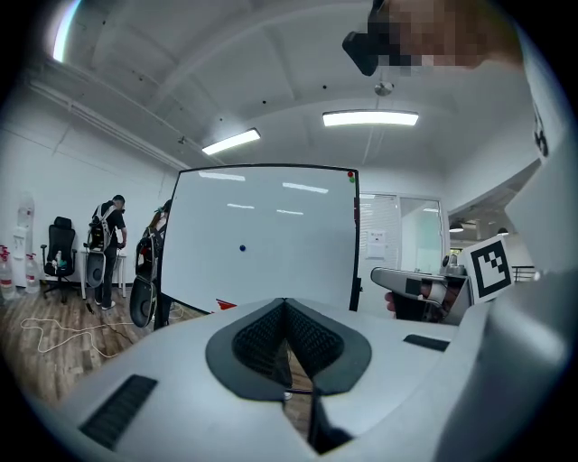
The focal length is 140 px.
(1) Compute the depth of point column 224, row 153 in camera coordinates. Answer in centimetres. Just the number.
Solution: 293.8
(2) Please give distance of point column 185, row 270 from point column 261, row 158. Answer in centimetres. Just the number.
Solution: 322.1
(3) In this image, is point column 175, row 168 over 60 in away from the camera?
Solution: Yes
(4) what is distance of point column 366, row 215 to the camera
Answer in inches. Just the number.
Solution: 83.1
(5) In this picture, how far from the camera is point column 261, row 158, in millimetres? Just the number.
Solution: 3154
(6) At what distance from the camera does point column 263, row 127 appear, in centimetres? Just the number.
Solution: 233.8
